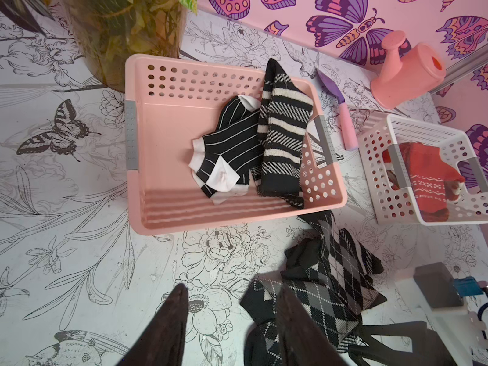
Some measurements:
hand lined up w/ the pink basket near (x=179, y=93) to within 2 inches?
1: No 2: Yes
1: No
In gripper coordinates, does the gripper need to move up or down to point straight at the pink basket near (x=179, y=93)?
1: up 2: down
1: up
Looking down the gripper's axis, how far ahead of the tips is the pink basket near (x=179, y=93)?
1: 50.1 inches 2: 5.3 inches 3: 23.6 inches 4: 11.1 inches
4: 11.1 inches
